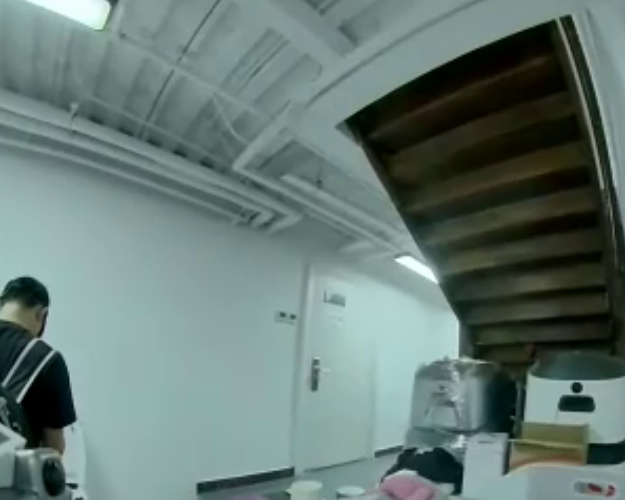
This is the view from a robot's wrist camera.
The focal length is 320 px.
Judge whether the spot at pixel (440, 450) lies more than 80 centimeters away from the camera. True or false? True
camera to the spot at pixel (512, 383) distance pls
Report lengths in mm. 1615 millimeters
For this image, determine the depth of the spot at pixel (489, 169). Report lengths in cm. 171.2 centimeters
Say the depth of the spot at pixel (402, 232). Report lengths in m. 3.032 meters
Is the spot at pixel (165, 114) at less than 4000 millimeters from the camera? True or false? True
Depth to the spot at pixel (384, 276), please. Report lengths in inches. 155.7 inches
